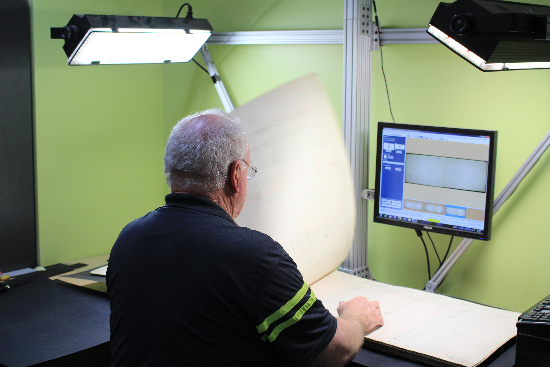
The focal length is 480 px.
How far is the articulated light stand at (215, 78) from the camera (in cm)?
229.5
